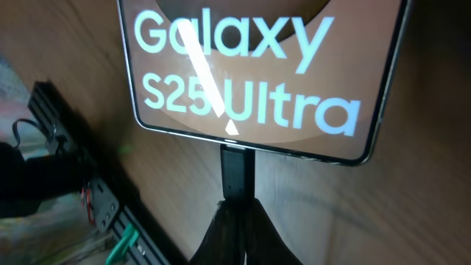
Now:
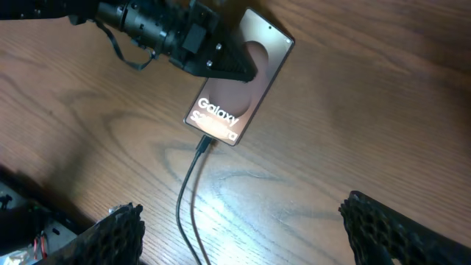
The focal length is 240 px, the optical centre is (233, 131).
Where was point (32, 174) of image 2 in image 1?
[87, 117]
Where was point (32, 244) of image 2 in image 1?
[79, 192]
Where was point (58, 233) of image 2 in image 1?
[102, 191]
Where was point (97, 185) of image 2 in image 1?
[143, 151]
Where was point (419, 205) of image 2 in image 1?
out of view
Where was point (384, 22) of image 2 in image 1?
out of view
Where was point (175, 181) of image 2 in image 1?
hidden
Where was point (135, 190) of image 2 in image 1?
[181, 171]
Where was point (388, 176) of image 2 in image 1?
out of view
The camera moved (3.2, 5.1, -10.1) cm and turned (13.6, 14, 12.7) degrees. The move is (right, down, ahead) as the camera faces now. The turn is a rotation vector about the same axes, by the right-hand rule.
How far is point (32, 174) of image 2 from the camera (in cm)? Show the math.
Match in image 1: (87, 117)
Lens distortion: small
With the camera's turn undone = (87, 117) rotated by (-13.6, -14, -12.7) degrees = (-9, 226)
Parallax in y = 226 − 174 = 52 px
Pixels from centre = 226 − 131 = 95 px
Depth = (focal length × move down − pixels from centre × move ahead) ÷ parallax = (240 × 5.1 − 95 × (-10.1)) ÷ 52 = (1224 − (-959.5)) ÷ 52 = 2183.5 ÷ 52 = 42.0 cm
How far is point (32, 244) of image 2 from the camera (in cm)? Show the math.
Match in image 1: (79, 192)
Lens distortion: small
With the camera's turn undone = (79, 192) rotated by (-13.6, -14, -12.7) degrees = (-19, 337)
Parallax in y = 337 − 244 = 93 px
Pixels from centre = 337 − 131 = 206 px
Depth = (focal length × move down − pixels from centre × move ahead) ÷ parallax = (240 × 5.1 − 206 × (-10.1)) ÷ 93 = (1224 − (-2080.6)) ÷ 93 = 3304.6 ÷ 93 = 35.5 cm
